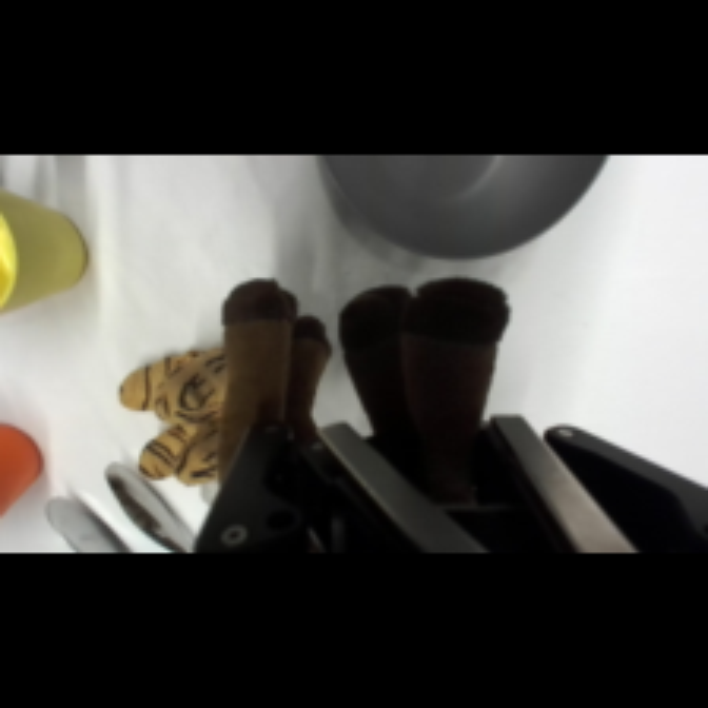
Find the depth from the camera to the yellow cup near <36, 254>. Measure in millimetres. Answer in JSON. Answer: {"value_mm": 206}
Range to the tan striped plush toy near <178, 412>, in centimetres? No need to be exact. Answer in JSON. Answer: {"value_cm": 21}
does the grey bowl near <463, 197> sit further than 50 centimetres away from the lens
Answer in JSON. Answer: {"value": false}
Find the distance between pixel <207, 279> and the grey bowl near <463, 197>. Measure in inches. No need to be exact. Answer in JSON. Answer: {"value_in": 8}
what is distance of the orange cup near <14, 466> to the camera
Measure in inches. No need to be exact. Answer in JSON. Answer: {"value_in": 11}
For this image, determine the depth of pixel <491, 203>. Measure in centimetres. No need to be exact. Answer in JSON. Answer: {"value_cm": 26}
